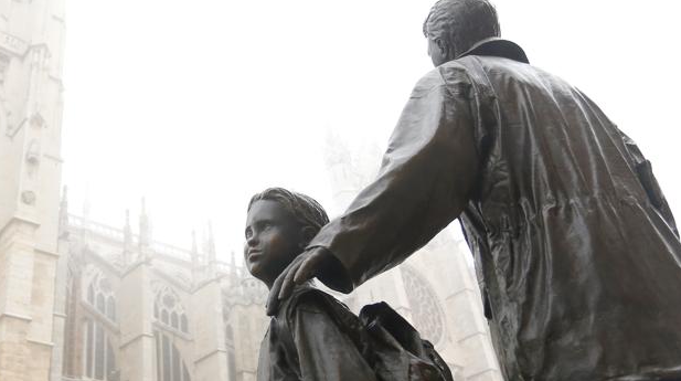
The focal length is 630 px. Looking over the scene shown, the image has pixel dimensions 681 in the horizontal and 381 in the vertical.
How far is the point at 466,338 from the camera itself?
31.9 metres

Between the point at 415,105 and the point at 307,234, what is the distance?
0.49 meters

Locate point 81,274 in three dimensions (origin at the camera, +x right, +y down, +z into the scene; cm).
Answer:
(-974, 315, 2258)

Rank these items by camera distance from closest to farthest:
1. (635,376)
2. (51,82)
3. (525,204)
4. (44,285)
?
(635,376) < (525,204) < (44,285) < (51,82)

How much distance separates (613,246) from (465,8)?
1.02 metres

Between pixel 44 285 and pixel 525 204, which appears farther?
pixel 44 285

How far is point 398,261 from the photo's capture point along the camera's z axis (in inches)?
67.0

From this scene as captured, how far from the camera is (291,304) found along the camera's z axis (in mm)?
1584

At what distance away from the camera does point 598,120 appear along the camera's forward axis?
1924 millimetres

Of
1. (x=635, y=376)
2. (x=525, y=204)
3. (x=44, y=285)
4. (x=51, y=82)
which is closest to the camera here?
(x=635, y=376)

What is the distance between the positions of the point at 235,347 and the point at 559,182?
24.6m

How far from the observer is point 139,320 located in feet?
66.9

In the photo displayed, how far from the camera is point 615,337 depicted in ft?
4.84

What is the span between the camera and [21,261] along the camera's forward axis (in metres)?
14.6

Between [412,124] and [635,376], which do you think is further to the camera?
[412,124]

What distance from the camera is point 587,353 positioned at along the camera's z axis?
58.1 inches

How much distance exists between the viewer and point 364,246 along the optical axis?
1.51m

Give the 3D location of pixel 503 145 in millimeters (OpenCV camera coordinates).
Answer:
(423, -116, 1772)

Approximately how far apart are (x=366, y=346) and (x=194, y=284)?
77.1 ft

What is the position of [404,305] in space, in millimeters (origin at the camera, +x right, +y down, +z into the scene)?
(2735, 5159, 28679)

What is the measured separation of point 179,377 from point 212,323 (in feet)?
8.67

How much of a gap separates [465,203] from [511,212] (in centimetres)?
13

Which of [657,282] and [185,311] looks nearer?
[657,282]
